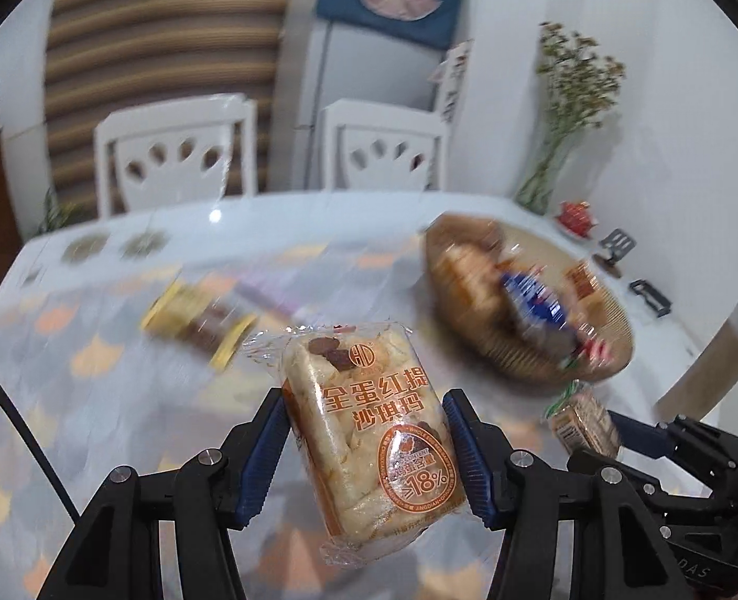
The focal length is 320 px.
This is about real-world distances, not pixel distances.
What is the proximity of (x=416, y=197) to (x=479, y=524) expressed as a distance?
600mm

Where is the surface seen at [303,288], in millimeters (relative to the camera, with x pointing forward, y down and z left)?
(334, -13, 68)

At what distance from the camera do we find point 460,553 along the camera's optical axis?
0.521 ft

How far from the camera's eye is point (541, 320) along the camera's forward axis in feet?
0.760

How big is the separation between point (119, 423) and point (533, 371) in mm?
337

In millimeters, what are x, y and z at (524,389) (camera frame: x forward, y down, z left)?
(281, 86, -153)

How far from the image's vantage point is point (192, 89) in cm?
112.9

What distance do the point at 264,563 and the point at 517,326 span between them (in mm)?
252

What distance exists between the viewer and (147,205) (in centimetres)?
55.1

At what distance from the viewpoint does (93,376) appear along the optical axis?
19.6 cm

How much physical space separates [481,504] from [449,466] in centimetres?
2.5

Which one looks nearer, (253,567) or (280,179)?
(253,567)

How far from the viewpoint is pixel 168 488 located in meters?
0.063

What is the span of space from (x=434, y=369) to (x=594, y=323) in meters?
0.208

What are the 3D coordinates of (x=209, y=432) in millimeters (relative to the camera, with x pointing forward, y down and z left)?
(196, 94, 114)

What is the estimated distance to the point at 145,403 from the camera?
7.76 inches

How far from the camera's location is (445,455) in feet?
0.317

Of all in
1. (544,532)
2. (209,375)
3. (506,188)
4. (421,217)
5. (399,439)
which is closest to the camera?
(544,532)

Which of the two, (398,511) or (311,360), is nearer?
(398,511)

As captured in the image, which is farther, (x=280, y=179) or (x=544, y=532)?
(x=280, y=179)

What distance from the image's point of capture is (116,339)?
23.1cm

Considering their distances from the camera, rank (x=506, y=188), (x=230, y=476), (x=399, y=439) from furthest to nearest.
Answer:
(x=506, y=188) > (x=399, y=439) > (x=230, y=476)

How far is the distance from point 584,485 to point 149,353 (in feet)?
0.993
